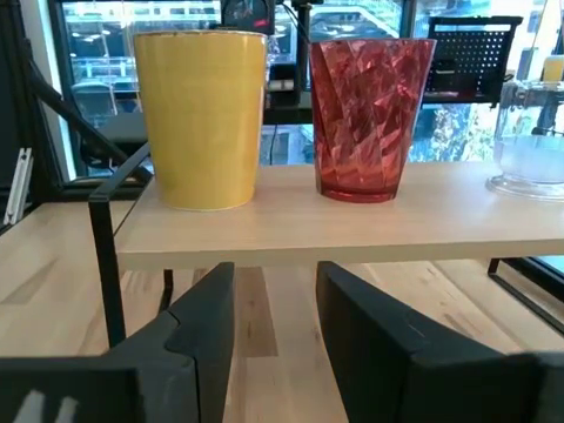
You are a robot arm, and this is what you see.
Tip to tip, the mug measures about 11.8 centimetres.
Judging by eye, the mug is 24.6 centimetres from the camera.
The real width of the mug is roughly 8.1 centimetres.
